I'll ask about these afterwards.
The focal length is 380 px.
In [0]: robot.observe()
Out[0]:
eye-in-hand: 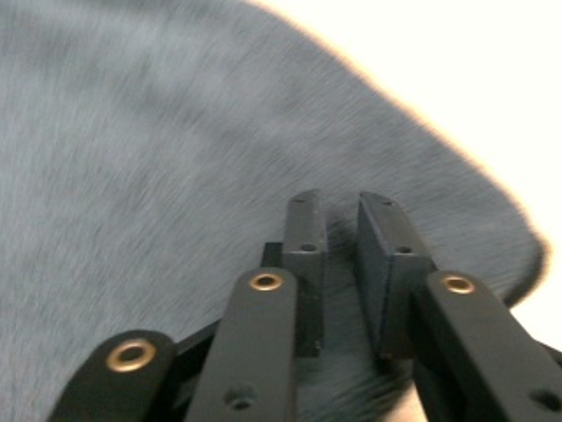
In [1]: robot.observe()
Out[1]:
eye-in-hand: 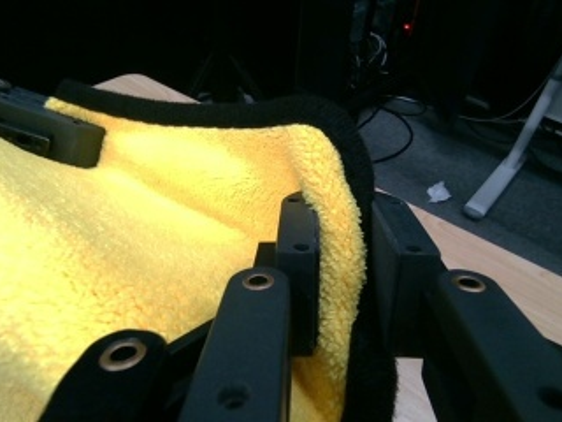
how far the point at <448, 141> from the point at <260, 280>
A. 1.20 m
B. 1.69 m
B. 1.69 m

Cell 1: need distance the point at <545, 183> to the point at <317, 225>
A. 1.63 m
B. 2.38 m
A. 1.63 m

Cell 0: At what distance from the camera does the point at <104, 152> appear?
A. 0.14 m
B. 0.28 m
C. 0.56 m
A. 0.14 m

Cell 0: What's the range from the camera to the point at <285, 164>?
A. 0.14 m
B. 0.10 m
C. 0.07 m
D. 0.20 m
A. 0.14 m

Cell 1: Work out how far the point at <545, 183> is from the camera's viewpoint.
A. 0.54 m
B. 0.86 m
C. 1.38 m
C. 1.38 m

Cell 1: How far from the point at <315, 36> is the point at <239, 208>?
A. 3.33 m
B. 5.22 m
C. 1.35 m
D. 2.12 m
C. 1.35 m

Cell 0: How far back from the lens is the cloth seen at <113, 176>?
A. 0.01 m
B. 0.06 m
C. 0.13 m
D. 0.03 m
C. 0.13 m

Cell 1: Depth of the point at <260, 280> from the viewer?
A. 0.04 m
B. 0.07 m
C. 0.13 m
B. 0.07 m

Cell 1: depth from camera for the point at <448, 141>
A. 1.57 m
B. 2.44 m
A. 1.57 m

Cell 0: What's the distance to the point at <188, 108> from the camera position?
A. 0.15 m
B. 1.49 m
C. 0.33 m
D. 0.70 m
A. 0.15 m

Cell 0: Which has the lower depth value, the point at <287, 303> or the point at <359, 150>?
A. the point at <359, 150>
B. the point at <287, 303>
B. the point at <287, 303>

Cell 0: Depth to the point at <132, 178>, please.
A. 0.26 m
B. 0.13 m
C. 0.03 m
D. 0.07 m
B. 0.13 m

